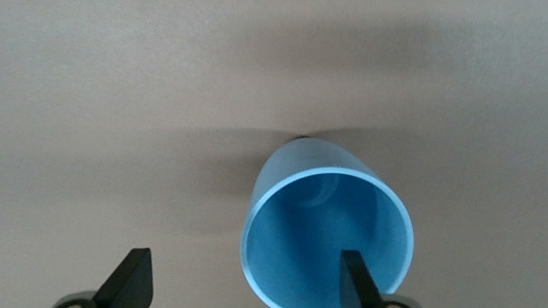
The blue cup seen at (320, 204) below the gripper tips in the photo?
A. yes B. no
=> B
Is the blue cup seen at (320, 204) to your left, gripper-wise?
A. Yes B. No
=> B
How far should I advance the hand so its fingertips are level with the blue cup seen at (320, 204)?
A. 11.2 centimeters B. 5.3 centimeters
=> A
